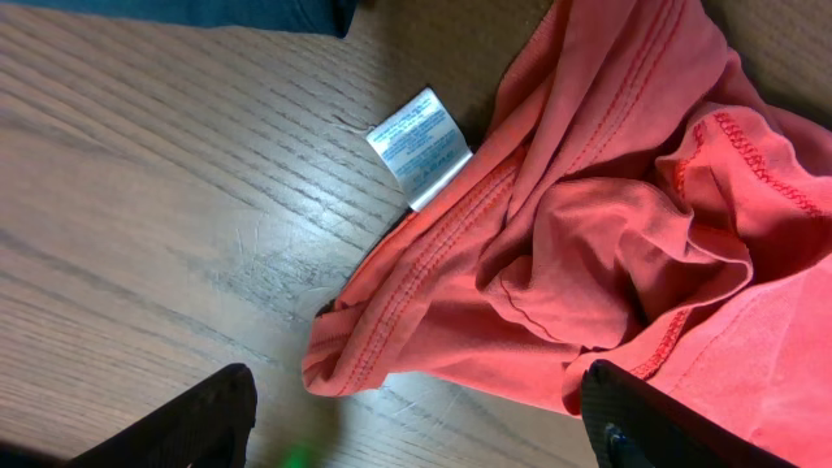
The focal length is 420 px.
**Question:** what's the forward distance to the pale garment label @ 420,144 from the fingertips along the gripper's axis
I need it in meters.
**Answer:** approx. 0.097 meters

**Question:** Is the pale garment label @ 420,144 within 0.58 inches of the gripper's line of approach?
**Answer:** no

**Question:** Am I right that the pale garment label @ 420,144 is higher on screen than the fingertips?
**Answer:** yes

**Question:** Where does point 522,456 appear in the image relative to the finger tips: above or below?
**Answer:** below

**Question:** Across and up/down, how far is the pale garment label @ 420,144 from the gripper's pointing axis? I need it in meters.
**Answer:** right: 0.001 meters, up: 0.030 meters

